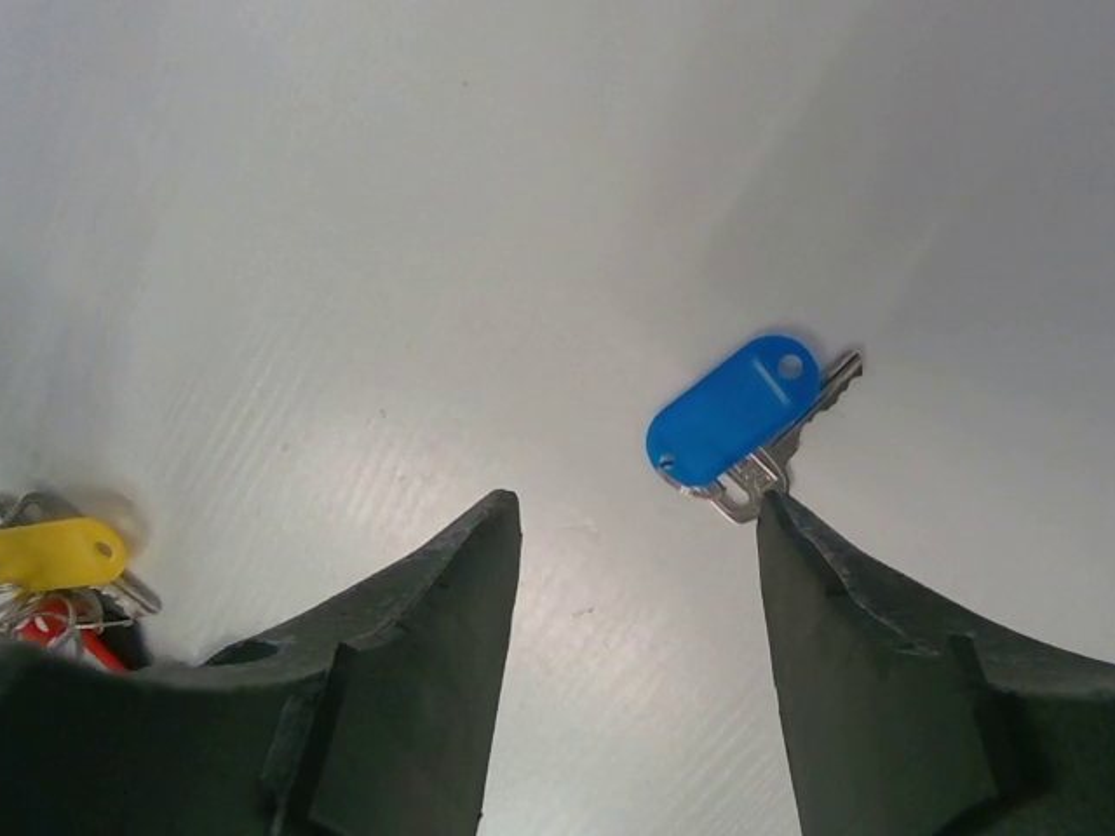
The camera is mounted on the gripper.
Once the picture is given a quarter turn to the right, is the yellow-headed key located at (x=61, y=552) positioned lower or higher than the separate blue key located at (x=750, y=399)?
=> higher
Which thirds line would the yellow-headed key located at (x=61, y=552) have to cross the centre of the frame to reach: left or right?
=> right
